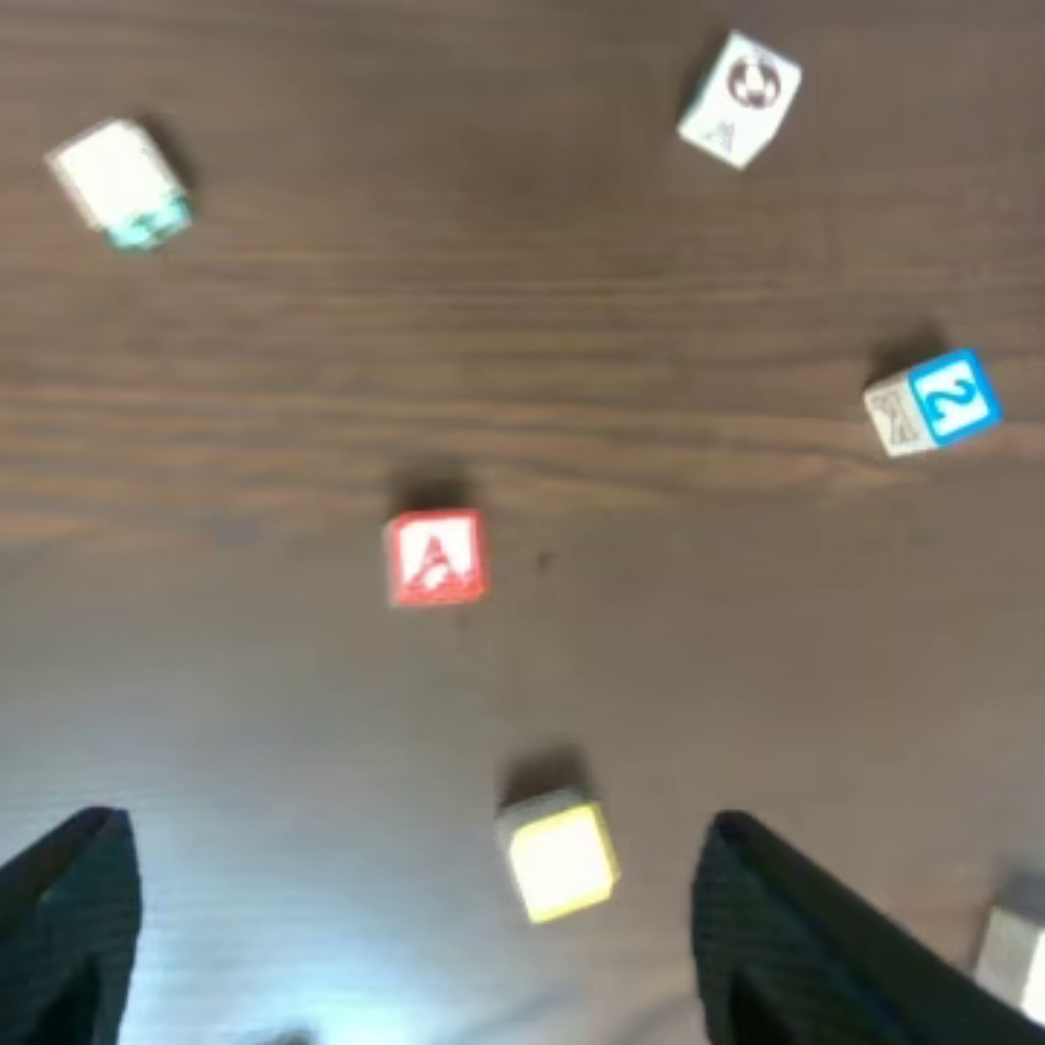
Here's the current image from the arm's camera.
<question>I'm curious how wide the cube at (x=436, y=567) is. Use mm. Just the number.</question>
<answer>33</answer>
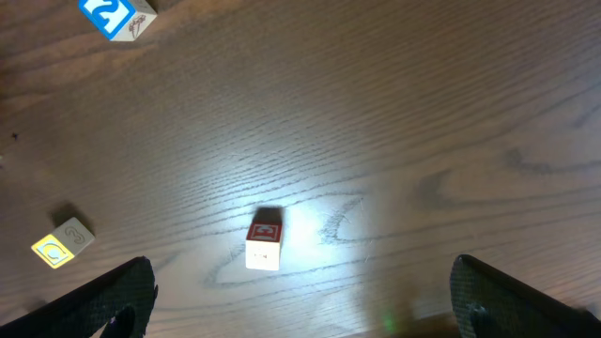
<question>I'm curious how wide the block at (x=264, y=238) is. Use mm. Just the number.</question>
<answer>30</answer>
